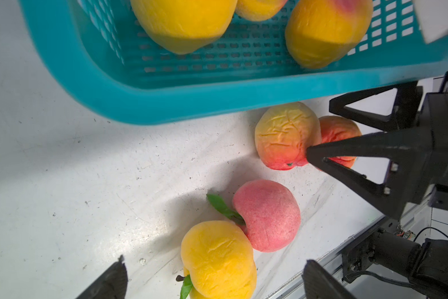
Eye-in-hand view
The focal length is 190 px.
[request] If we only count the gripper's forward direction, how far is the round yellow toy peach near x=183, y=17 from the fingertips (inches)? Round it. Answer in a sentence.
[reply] The fingertips would come level with the round yellow toy peach near x=183, y=17 after a forward move of 4 inches.
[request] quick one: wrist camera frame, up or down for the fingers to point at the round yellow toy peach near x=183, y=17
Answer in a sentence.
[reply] Per the wrist feed, pointing the jaws at the round yellow toy peach near x=183, y=17 needs a move up.
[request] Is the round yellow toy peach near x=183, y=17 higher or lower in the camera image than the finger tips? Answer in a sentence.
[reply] The round yellow toy peach near x=183, y=17 is higher in the camera image.
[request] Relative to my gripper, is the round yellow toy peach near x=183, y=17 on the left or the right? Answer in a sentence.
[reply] For alignment with the round yellow toy peach near x=183, y=17, the direction of travel is left.
